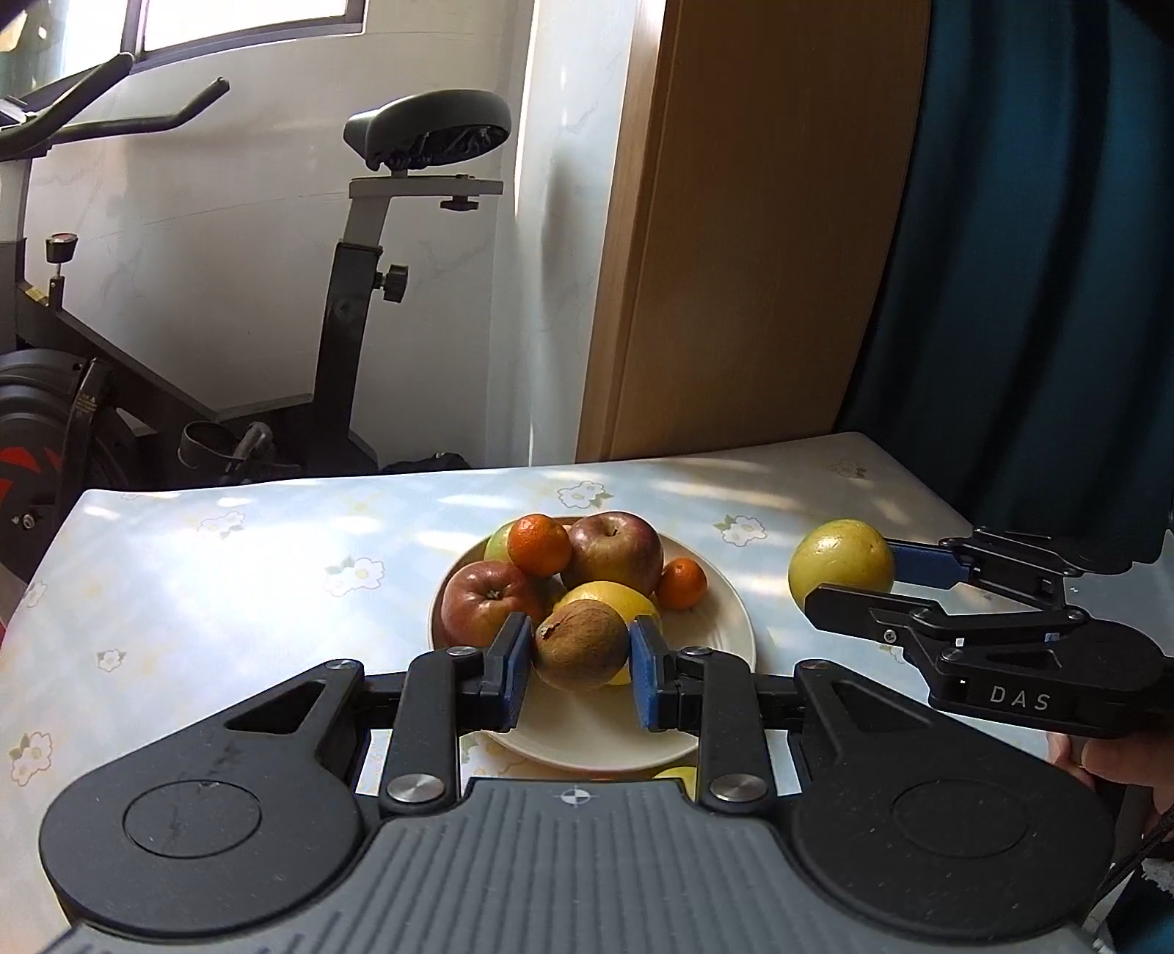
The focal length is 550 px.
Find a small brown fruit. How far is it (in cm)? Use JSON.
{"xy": [580, 647], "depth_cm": 14.0}
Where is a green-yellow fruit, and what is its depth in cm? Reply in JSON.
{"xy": [841, 551], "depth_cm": 20.1}
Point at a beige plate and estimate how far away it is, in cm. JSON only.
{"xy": [569, 730], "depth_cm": 28.1}
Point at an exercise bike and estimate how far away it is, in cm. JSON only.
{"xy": [124, 432], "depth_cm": 62.5}
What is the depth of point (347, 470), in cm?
80.8
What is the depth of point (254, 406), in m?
0.737
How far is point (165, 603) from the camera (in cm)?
30.4
